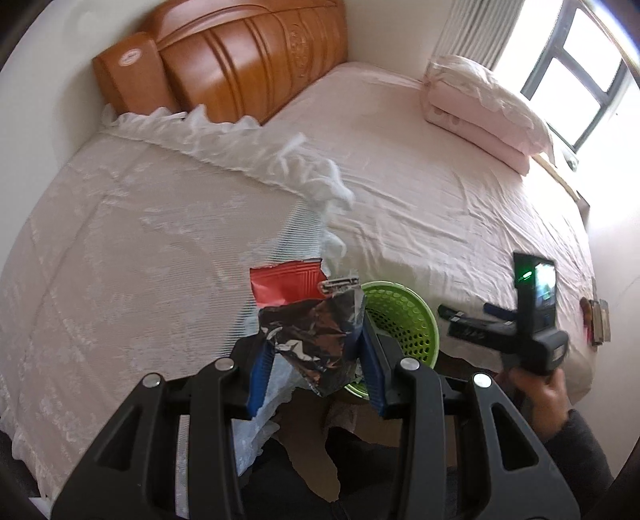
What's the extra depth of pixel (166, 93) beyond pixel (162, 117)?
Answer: about 3.0 inches
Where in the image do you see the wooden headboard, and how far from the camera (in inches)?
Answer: (248, 64), 22.5 inches
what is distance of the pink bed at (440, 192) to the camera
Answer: about 29.5 inches
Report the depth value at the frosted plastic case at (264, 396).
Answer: not in the image
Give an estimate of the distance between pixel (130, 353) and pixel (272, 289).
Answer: about 8.1 inches
